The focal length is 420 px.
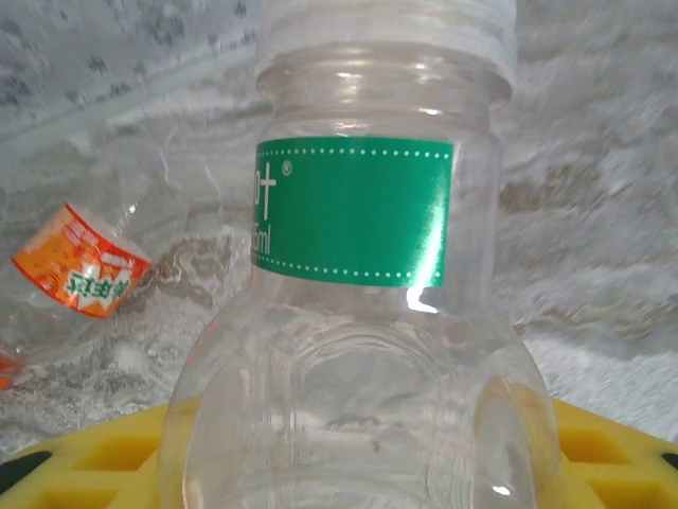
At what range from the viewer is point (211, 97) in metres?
0.318

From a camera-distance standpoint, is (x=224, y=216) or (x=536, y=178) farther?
(x=536, y=178)

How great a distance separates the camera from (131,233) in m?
0.280

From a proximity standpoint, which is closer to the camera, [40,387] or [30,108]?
[40,387]

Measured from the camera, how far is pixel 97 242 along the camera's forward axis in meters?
0.219

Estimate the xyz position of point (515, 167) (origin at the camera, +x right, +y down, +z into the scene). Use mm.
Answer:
(135, -70, 327)

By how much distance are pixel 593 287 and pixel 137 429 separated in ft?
1.050

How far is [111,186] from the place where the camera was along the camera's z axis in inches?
11.36

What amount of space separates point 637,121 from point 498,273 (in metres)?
0.198

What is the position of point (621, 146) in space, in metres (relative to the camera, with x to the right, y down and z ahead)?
(0.232, -0.091, 0.344)

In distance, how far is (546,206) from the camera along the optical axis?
0.319m

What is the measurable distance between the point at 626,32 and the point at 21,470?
508 mm

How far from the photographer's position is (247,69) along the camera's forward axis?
32.9cm

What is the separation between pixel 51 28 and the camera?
261 millimetres

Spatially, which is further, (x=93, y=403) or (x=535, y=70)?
(x=535, y=70)

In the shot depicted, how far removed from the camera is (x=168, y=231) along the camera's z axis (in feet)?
0.928

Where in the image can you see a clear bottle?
(355, 350)

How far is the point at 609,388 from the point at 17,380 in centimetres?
38.0
